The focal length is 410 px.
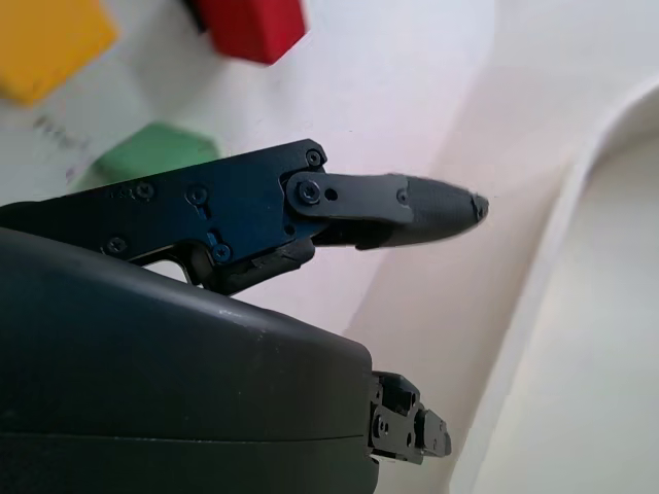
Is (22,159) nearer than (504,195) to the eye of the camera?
Yes

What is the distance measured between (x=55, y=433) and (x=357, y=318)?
2.090 feet

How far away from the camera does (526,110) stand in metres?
0.709

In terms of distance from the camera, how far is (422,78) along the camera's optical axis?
0.576 metres

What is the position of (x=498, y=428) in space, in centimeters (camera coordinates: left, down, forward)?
(-22.4, 25.2, 56.0)

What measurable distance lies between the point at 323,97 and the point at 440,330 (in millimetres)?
391

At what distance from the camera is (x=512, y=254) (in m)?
0.623

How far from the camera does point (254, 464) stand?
0.215ft

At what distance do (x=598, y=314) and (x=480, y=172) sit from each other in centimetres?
28.7

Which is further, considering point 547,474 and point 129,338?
point 547,474

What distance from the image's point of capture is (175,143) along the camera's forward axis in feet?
0.738

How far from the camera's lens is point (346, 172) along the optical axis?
0.493m

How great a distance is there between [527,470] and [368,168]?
455mm

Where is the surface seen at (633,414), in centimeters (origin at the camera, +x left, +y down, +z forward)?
(-37.8, 21.2, 51.2)

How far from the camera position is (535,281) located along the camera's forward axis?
53.6cm

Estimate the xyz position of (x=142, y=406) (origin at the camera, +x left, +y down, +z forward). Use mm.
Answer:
(26, 21, 54)

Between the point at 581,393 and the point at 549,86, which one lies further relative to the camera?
the point at 549,86

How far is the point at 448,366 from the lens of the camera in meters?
0.595

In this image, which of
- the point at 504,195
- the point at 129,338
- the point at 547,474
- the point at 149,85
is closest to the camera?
the point at 129,338

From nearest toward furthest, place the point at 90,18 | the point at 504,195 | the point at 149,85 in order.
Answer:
the point at 90,18
the point at 149,85
the point at 504,195

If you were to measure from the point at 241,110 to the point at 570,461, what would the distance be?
22.60 inches

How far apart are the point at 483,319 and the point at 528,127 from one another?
349mm

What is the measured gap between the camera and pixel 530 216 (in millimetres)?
635
